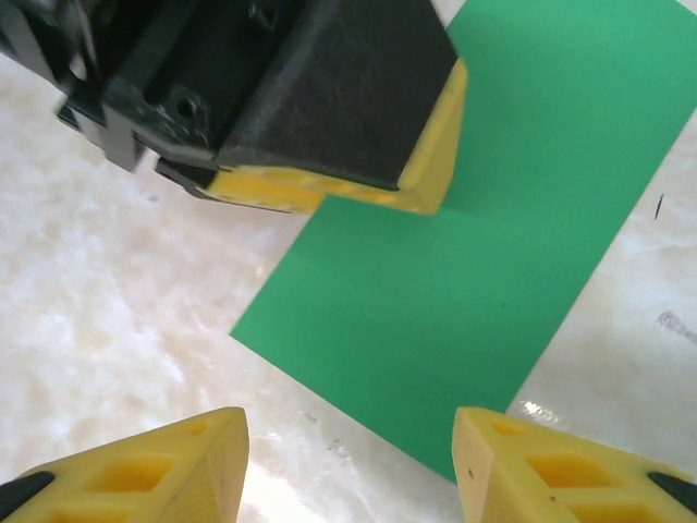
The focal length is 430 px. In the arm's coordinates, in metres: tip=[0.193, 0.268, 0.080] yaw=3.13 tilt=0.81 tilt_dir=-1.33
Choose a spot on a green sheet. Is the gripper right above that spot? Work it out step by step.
Green sheet: pixel (407, 318)
Spot straight below the gripper: (399, 420)
Error right in the image: about 0.006 m
Error up in the image: about 0.038 m
Image right, in the arm's axes = (cos(yaw), sin(yaw)) = (cos(3.13), sin(3.13)) = (-1.000, 0.012)
Image up, in the arm's axes = (-sin(yaw), cos(yaw)) = (-0.012, -1.000)
Move = error right * image right + error up * image up = 0.006 * (-1.000, 0.012) + 0.038 * (-0.012, -1.000) = (-0.006, -0.038) m
Goal = tip + move = (0.193, 0.268) + (-0.006, -0.038) = (0.187, 0.230) m
Length of the move = sqrt((-0.006)^2 + (-0.038)^2) = 0.038 m
Lined up (within 0.02 m)? 0.038 >= 0.02, so no
